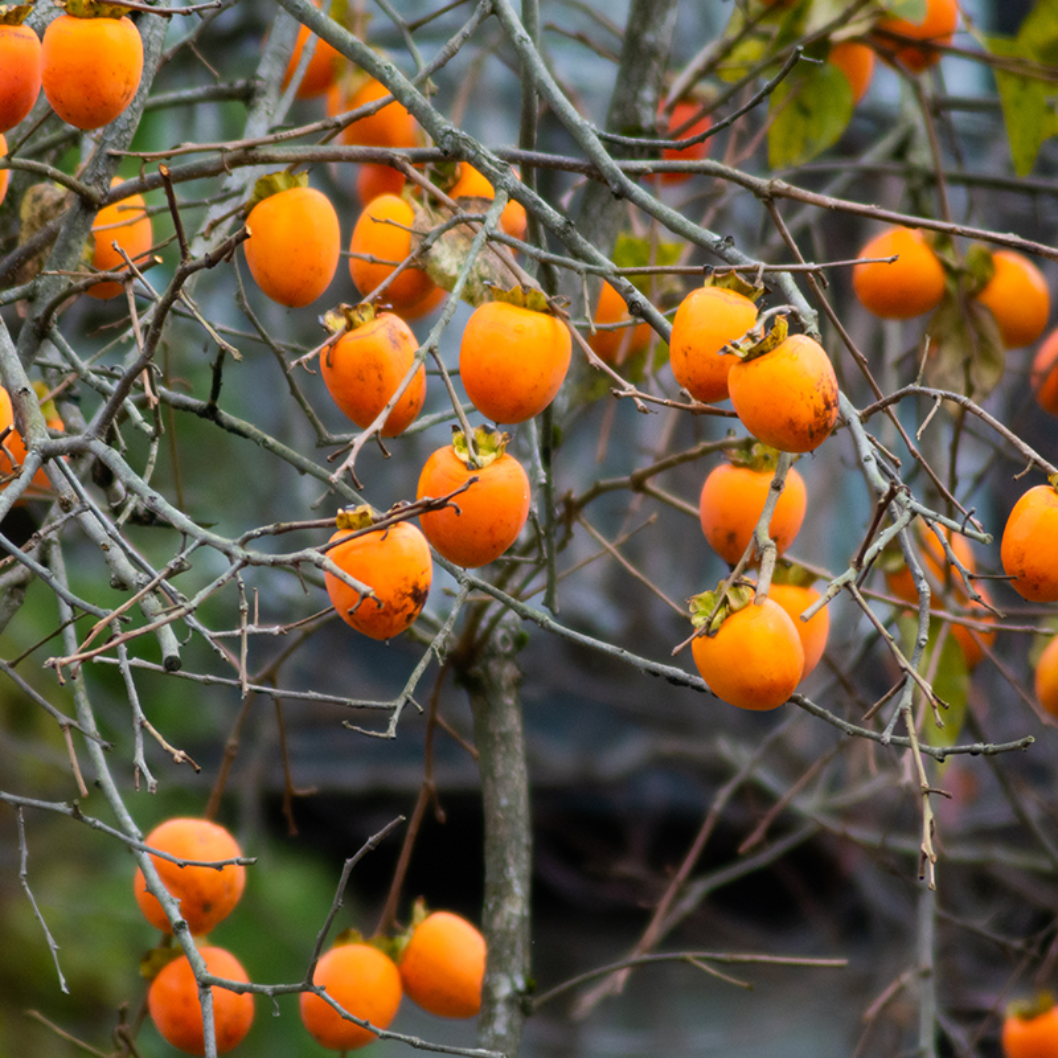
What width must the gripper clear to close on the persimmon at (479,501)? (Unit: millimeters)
54
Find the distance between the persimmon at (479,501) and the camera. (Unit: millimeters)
872
